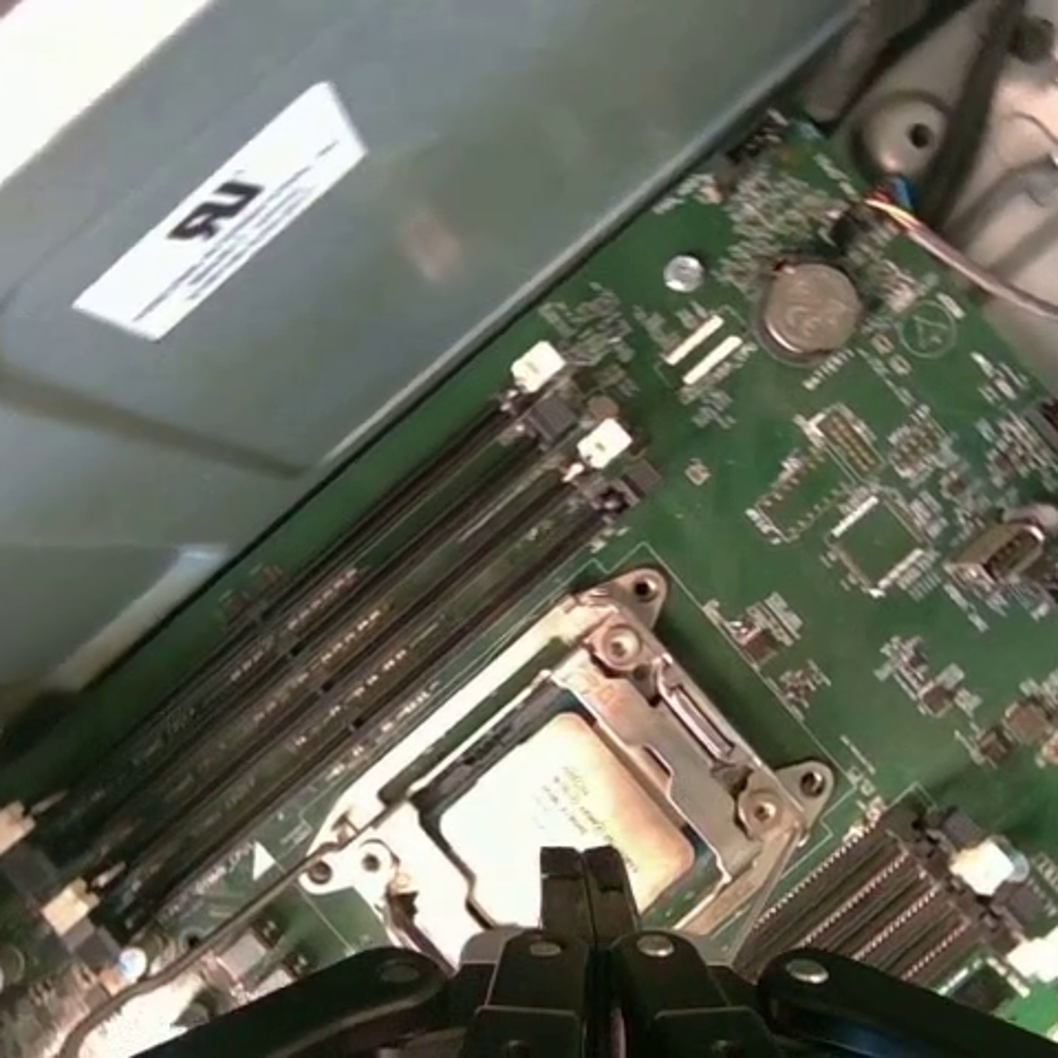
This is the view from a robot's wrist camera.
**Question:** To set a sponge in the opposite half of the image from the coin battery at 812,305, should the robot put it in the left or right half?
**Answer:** Left.

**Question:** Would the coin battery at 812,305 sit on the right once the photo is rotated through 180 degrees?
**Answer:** No.

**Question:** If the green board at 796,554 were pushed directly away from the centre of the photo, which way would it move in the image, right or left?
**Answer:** Right.

